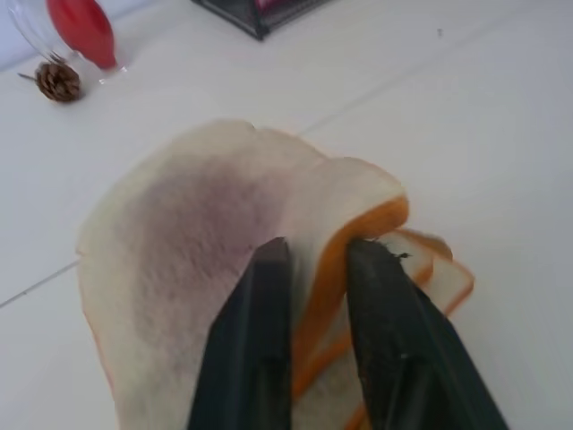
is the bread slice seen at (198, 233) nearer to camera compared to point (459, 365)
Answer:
no
